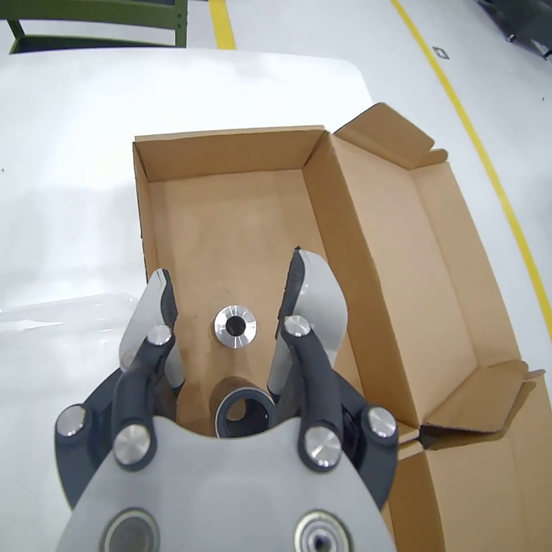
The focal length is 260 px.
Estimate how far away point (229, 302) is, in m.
0.28
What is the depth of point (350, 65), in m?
0.41
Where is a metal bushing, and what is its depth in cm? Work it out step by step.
Position in the image: (234, 322)
Opposite edges: (213, 327), (256, 327)
Size in pixels = 256 - 213 = 43 px
Physical size ~ 4.4 cm
Depth = focal length * physical size / size in pixels = 260 * 4.4 / 43 = 26.6 cm
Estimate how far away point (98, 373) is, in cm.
24.6
